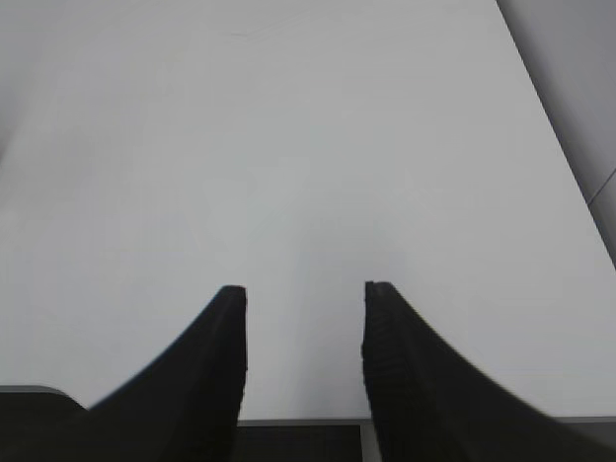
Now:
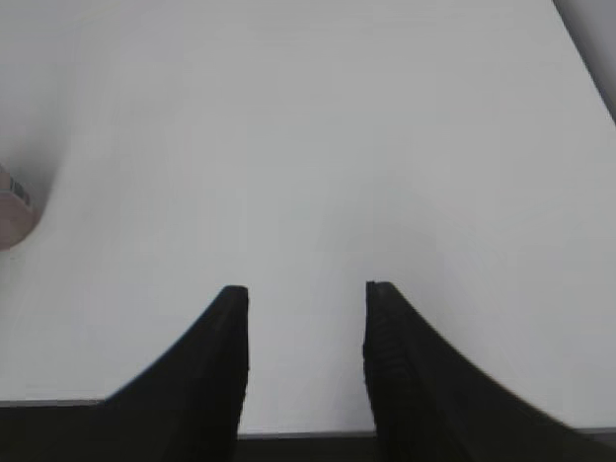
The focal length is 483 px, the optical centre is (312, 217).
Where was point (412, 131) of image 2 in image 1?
[370, 137]
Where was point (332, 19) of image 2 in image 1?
[299, 25]
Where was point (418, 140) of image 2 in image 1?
[375, 146]
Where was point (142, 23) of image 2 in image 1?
[107, 13]
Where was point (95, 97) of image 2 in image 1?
[52, 82]
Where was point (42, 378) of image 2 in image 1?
out of view
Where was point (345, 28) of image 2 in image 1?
[311, 35]
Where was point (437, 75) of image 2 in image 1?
[397, 86]
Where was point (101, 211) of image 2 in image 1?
[50, 196]
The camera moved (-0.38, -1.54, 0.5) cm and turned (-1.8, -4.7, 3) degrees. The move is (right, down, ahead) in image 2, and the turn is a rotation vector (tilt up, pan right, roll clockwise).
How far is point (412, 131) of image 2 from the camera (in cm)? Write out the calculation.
In image 1: (370, 137)
Lens distortion: small
With the camera's turn undone = (370, 137) rotated by (1.8, 4.7, -3) degrees = (406, 116)
Disparity in y = 116 - 131 = -15 px
Pixels from centre = 116 - 217 = -101 px
Depth = (focal length * move down - pixels from centre * move ahead) / disparity = (483 * (-1.54) - (-101) * 0.5) / (-15) = (-743.82 - (-50.5)) / (-15) = -693.32 / (-15) = 46.2 cm
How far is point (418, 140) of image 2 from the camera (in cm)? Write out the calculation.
In image 1: (375, 146)
Lens distortion: small
With the camera's turn undone = (375, 146) rotated by (1.8, 4.7, -3) degrees = (412, 125)
Disparity in y = 125 - 140 = -15 px
Pixels from centre = 125 - 217 = -92 px
Depth = (focal length * move down - pixels from centre * move ahead) / disparity = (483 * (-1.54) - (-92) * 0.5) / (-15) = (-743.82 - (-46)) / (-15) = -697.82 / (-15) = 46.5 cm
